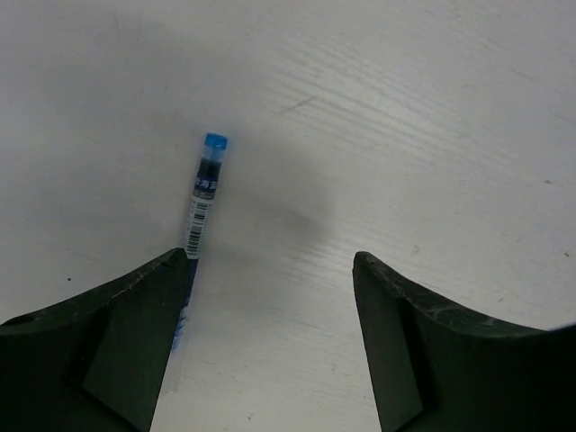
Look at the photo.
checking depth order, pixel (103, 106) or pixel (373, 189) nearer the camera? pixel (103, 106)
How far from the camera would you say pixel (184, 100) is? ~5.9 inches
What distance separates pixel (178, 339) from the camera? ~7.3 inches
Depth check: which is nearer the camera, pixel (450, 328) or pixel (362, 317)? pixel (450, 328)
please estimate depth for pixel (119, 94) ~5.8 inches
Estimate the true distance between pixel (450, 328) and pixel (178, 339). ~6.0 inches
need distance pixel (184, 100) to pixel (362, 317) ~4.5 inches
